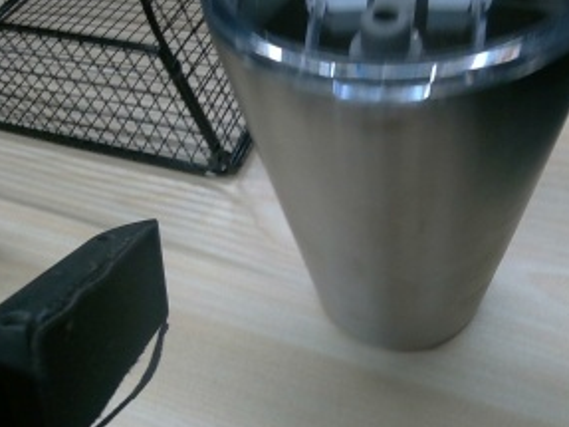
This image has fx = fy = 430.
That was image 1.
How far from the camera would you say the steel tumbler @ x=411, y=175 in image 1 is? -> The camera's distance to the steel tumbler @ x=411, y=175 in image 1 comes out to 9.7 centimeters.
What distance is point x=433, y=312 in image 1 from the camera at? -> Measured from the camera, point x=433, y=312 in image 1 is 16.2 centimeters away.
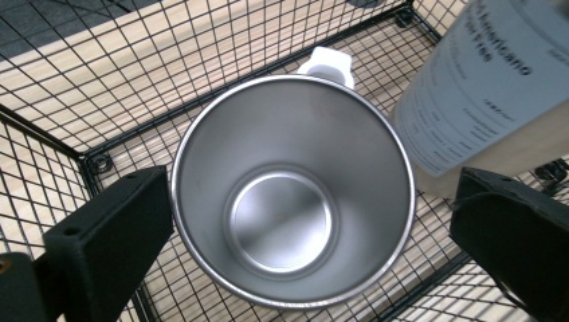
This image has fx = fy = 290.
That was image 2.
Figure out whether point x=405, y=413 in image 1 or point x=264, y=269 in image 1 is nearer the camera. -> Comparing point x=264, y=269 in image 1 and point x=405, y=413 in image 1, the smaller distance from the camera belongs to point x=405, y=413 in image 1.
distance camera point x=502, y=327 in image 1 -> The depth of point x=502, y=327 in image 1 is 19.4 centimeters.
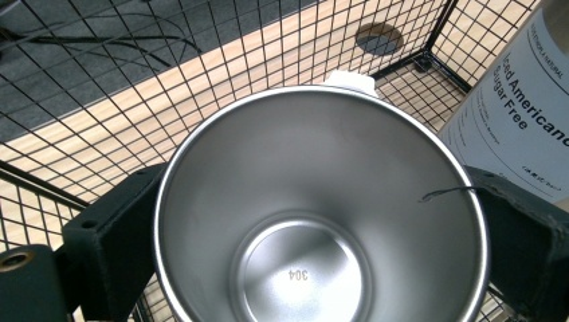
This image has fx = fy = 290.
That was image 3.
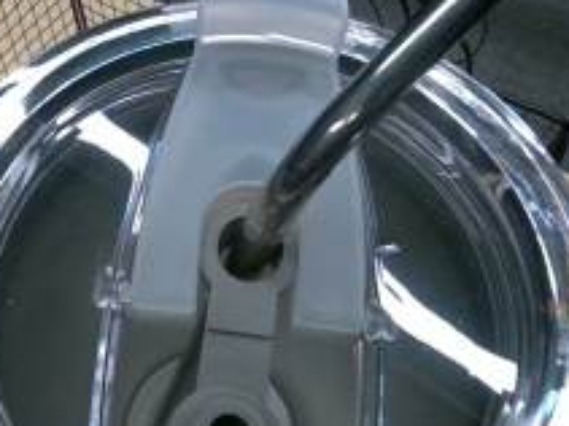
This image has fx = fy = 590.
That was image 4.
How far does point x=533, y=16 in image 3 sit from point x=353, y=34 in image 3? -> Point x=353, y=34 in image 3 and point x=533, y=16 in image 3 are 21.2 centimeters apart.
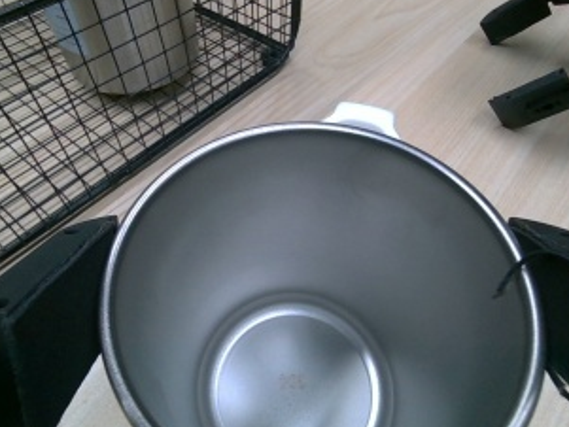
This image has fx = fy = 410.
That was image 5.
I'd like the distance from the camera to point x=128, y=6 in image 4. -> Point x=128, y=6 in image 4 appears at a camera distance of 54.3 centimeters.
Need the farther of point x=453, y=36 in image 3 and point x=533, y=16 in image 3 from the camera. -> Depth comparison of point x=453, y=36 in image 3 and point x=533, y=16 in image 3: the farther is point x=453, y=36 in image 3.
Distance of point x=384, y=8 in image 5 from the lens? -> The camera depth at point x=384, y=8 in image 5 is 34.6 centimeters.
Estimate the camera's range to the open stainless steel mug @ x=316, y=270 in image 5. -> The open stainless steel mug @ x=316, y=270 in image 5 appears at a camera distance of 13.3 centimeters.
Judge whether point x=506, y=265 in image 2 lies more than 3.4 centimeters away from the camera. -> yes
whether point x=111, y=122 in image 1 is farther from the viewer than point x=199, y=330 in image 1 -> yes
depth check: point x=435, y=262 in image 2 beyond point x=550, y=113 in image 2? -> yes
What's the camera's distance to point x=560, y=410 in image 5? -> The z-distance from the camera to point x=560, y=410 in image 5 is 16.1 centimeters.
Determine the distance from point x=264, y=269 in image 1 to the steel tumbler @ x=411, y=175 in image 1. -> The straight-line distance between point x=264, y=269 in image 1 and the steel tumbler @ x=411, y=175 in image 1 is 15.2 centimeters.
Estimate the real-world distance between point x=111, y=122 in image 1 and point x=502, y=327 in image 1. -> The Euclidean distance from point x=111, y=122 in image 1 to point x=502, y=327 in image 1 measures 29.1 centimeters.
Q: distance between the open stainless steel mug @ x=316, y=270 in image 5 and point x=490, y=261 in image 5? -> The distance separating the open stainless steel mug @ x=316, y=270 in image 5 and point x=490, y=261 in image 5 is roughly 5.5 centimeters.
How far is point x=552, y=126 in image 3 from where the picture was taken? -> The camera's distance to point x=552, y=126 in image 3 comes out to 10.0 centimeters.
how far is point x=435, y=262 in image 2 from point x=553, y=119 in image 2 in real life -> The distance from point x=553, y=119 in image 2 to point x=435, y=262 in image 2 is 12.4 centimeters.
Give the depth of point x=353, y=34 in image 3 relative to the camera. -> The camera is separated from point x=353, y=34 in image 3 by 30.3 centimeters.
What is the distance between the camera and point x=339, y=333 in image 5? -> Seen from the camera, point x=339, y=333 in image 5 lies at a depth of 13.4 centimeters.
